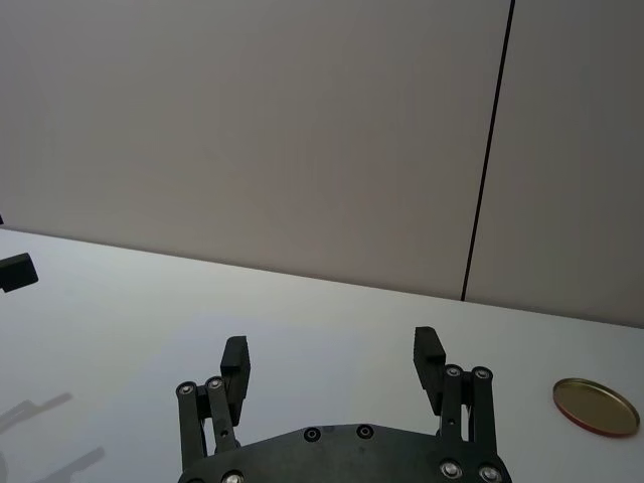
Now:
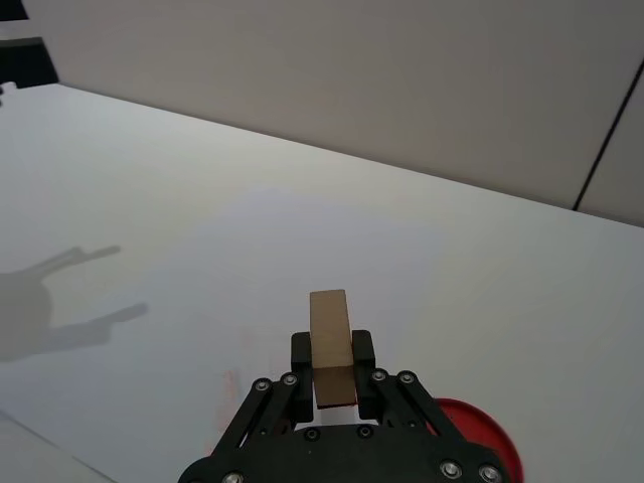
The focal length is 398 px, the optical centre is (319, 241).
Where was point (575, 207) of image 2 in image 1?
[462, 298]
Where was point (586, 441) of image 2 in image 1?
out of view
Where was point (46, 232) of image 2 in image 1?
out of view
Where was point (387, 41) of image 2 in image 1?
[296, 183]
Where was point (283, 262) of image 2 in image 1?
hidden
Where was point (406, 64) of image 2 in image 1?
[313, 199]
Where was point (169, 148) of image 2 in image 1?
[109, 284]
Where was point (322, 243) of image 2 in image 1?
[259, 360]
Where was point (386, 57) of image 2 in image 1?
[297, 194]
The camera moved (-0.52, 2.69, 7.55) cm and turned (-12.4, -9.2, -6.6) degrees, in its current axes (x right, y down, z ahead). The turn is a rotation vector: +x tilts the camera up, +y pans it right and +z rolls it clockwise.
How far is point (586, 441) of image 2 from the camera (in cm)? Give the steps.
Match in image 1: out of view, so can't triangulate
Depth ≈ 22.1 cm
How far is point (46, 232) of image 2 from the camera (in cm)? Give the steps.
Match in image 1: out of view, so can't triangulate
Depth ≈ 33.9 cm
